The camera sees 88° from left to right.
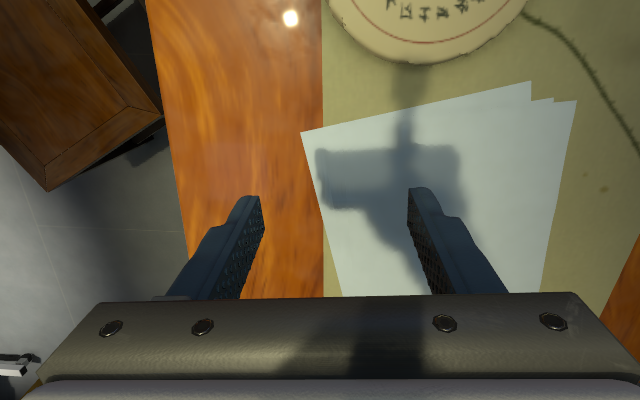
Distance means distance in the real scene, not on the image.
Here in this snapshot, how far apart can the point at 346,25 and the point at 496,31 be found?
0.118 metres

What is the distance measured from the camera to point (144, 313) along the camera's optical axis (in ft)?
0.250

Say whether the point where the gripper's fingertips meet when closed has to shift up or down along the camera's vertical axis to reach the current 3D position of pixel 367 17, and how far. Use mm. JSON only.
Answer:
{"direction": "up", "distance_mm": 147}

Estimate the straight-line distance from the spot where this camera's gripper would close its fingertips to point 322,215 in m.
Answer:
0.193

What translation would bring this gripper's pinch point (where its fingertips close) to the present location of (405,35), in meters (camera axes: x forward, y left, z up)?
(0.099, -0.061, 0.135)

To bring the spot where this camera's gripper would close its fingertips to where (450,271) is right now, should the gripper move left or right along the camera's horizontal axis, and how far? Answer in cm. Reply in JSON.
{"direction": "right", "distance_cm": 3.3}

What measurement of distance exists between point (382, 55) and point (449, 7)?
0.191 feet

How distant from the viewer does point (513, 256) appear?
14.30 inches

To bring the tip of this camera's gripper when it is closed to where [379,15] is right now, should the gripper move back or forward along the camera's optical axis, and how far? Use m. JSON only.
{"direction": "forward", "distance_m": 0.094}

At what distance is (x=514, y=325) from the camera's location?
6.5 centimetres

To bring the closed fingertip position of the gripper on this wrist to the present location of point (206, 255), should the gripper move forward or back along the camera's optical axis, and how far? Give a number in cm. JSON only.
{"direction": "back", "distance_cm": 4.6}

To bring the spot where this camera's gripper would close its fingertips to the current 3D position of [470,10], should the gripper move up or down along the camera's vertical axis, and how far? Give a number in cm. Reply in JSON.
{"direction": "up", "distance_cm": 14.8}

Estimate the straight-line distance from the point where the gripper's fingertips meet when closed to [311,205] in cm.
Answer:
19.0

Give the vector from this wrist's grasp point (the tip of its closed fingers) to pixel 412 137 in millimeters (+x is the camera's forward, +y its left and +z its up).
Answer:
(152, -81, 64)

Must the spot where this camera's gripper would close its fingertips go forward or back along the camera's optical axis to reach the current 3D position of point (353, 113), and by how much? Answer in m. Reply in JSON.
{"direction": "forward", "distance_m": 0.147}

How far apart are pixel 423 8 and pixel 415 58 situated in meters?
0.036

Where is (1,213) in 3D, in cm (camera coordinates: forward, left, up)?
(123.5, 118.3, -5.0)

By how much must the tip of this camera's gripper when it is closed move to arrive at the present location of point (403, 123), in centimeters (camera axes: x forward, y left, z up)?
(14.7, -7.1, 7.6)

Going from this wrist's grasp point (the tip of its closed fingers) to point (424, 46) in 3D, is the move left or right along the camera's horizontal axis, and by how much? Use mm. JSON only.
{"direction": "right", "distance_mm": 77}

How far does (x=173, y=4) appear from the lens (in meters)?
0.282
